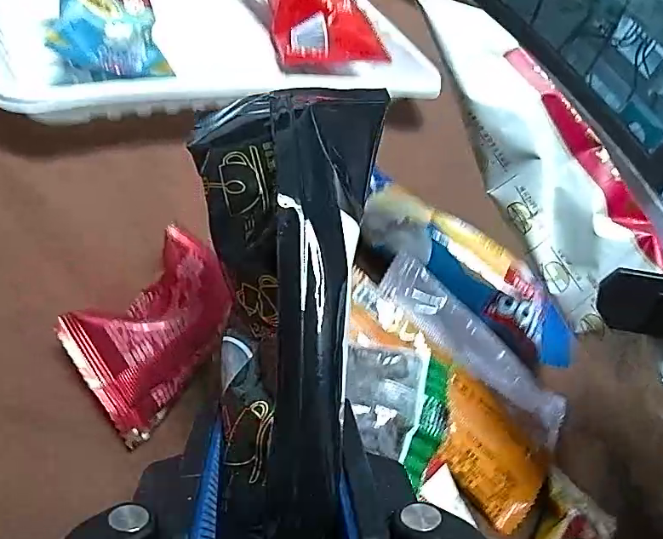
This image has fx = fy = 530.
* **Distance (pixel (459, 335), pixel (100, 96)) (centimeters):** 19
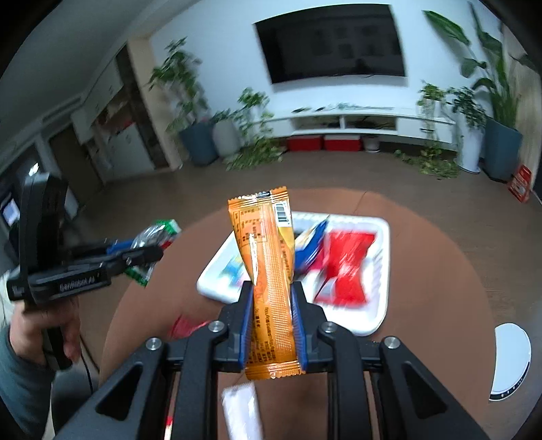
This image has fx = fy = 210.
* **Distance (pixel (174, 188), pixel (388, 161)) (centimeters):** 232
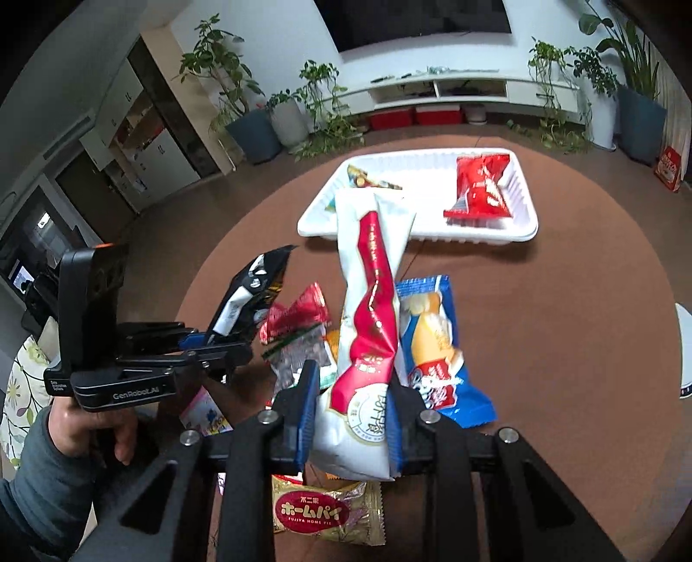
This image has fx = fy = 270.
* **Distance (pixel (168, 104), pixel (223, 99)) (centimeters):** 86
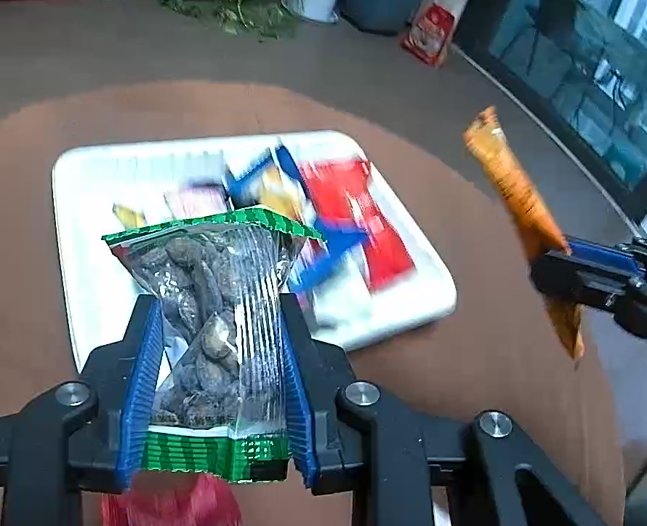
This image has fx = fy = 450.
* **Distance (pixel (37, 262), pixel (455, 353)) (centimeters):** 37
